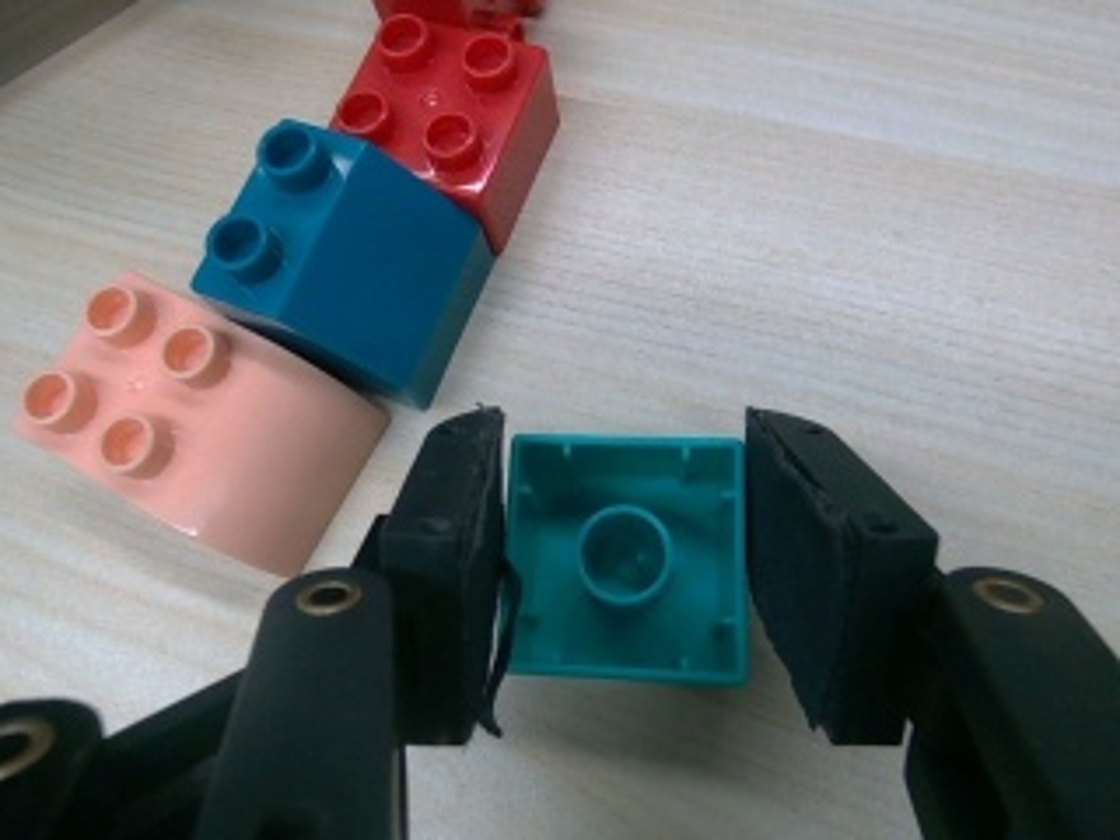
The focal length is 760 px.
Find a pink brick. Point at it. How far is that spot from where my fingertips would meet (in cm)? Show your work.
Where the fingertips would meet: pixel (618, 478), depth ≈ 11.2 cm
Pink brick: pixel (194, 421), depth ≈ 11.7 cm
Forward = object depth - fingertip depth = 11.7 - 11.2 = 0.5 cm
Right of the fingertips ≈ -6.5 cm
Down from the fingertips ≈ -0.8 cm
Total distance = √(forward² + right² + down²) = √(0.5² + (-6.5)² + (-0.8)²) = 6.6 cm
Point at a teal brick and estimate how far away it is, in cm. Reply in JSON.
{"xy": [624, 561], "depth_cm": 9.5}
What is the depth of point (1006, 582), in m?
0.070
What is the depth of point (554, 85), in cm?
15.1
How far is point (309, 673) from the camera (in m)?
0.059
